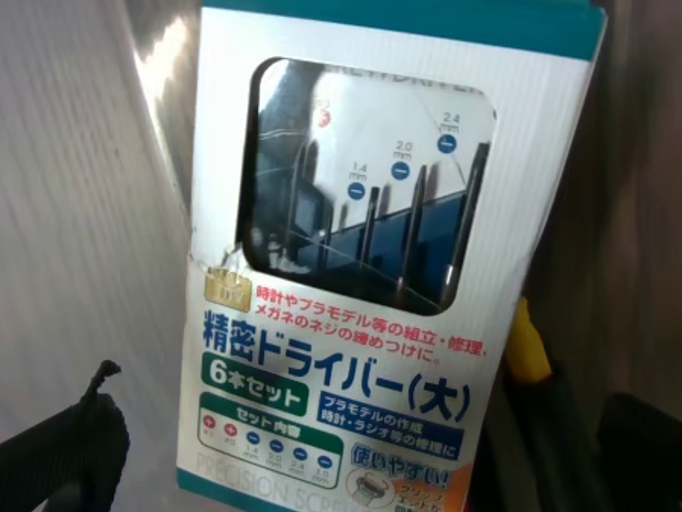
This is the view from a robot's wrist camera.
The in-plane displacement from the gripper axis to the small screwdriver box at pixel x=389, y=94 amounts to 0.6 cm right and 6.0 cm up.
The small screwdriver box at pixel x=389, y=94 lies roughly 6.5 cm from the fingertips.
